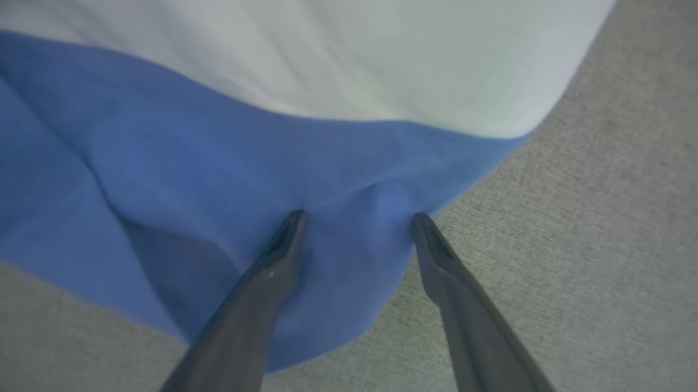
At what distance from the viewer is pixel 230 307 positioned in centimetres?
6.6

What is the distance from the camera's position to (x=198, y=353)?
0.055m

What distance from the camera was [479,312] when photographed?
6.6cm

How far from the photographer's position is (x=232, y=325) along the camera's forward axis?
6.3 cm

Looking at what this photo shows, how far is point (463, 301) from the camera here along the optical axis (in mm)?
70

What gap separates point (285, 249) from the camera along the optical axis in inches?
3.46

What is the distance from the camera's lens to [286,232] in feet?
0.313
